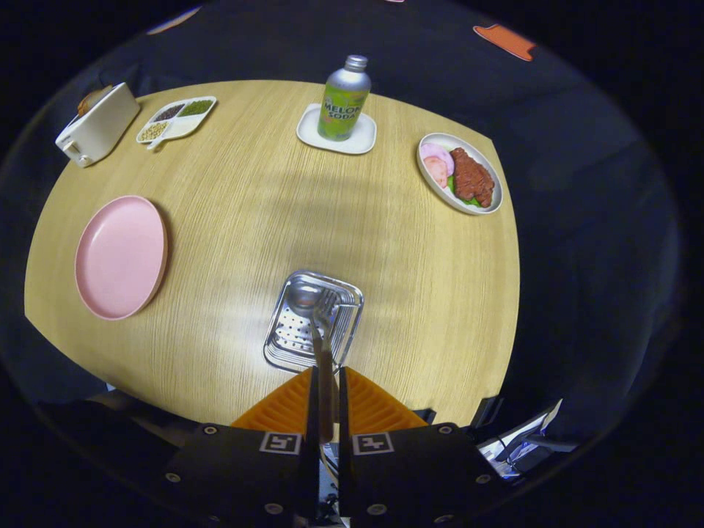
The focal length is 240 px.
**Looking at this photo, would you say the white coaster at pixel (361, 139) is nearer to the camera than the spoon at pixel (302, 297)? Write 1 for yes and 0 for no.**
0

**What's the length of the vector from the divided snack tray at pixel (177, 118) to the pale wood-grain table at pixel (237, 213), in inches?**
About 12.8 in apart.

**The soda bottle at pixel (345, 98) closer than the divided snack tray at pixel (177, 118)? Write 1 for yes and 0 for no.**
1

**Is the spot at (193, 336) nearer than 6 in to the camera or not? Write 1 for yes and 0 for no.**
0

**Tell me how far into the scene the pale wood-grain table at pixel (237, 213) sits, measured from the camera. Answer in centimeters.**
Estimated at 30.2 cm.

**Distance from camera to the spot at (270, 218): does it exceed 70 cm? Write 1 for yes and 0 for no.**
0

